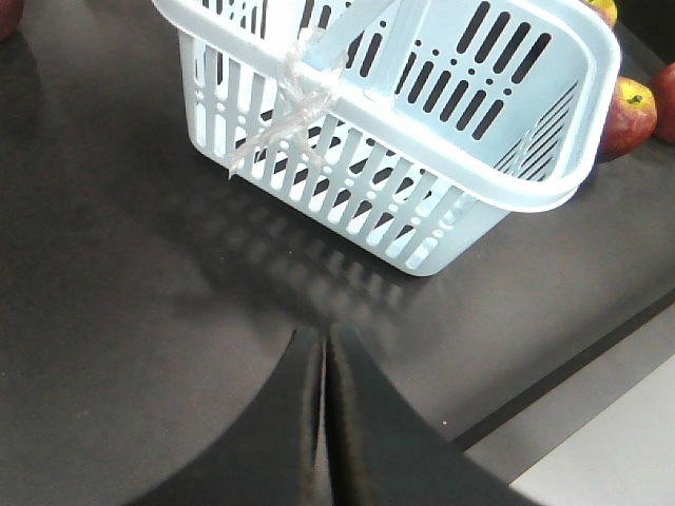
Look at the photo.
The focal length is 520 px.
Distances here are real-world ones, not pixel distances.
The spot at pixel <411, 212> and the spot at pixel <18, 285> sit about 24.9 centimetres from each other.
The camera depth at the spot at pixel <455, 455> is 6.9 centimetres.
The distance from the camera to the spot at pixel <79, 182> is 37.5 centimetres.
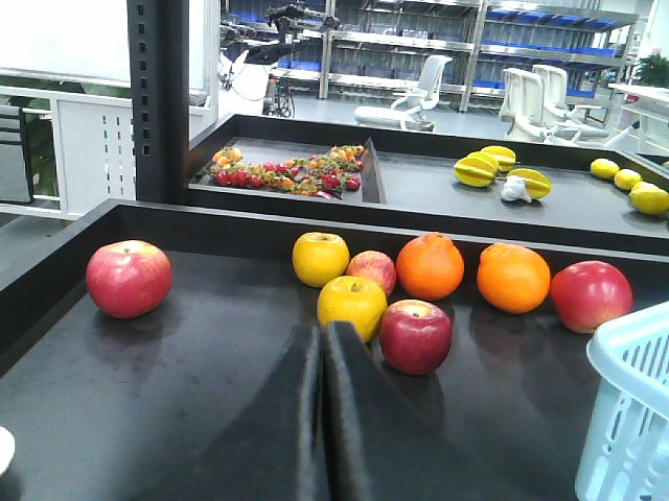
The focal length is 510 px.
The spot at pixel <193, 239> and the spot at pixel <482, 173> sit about 77.0 centimetres from each other.
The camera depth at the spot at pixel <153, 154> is 81.3 centimetres.
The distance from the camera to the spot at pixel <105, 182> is 154.0 centimetres.
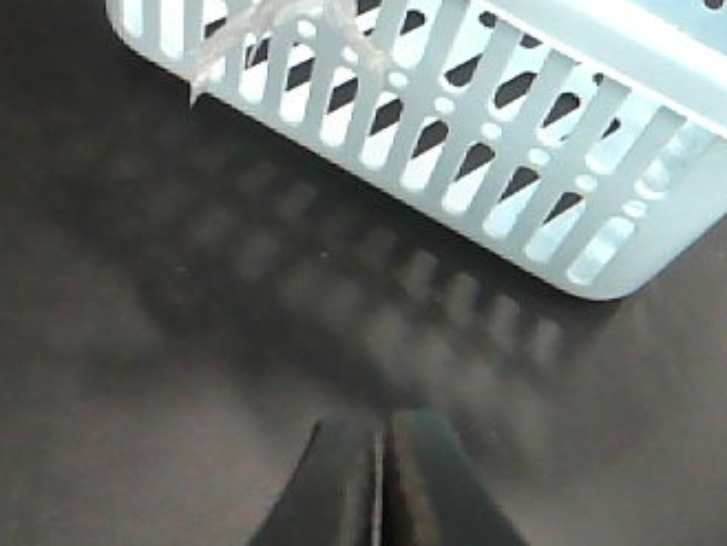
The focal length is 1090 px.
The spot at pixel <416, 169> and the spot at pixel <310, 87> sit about 5.2 centimetres from each other.
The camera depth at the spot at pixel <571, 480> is 35.9 centimetres.
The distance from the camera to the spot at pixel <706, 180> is 29.5 centimetres.
